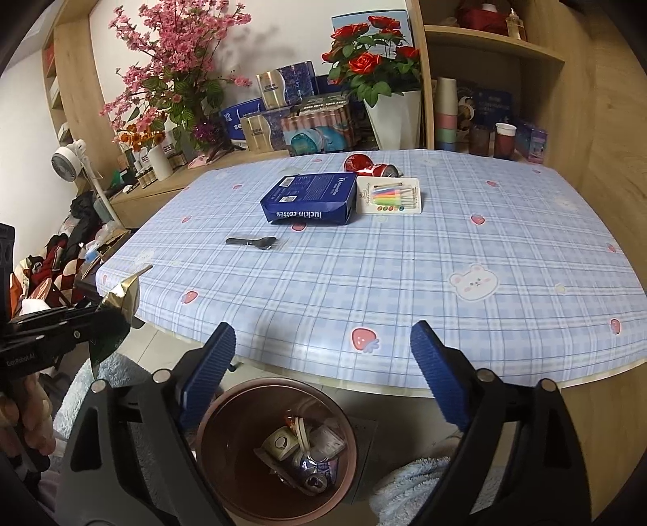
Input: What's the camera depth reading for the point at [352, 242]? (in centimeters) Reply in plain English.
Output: Around 35.5 cm.
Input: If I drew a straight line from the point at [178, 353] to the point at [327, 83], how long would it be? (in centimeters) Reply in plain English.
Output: ~117.9 cm
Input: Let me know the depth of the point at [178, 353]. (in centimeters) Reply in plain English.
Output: The depth is 82.3 cm.
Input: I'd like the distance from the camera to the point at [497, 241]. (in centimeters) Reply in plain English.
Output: Approximately 30.0 cm.
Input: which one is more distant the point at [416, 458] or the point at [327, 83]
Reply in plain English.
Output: That would be the point at [327, 83].
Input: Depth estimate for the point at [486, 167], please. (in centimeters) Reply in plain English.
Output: Its depth is about 47.9 cm.
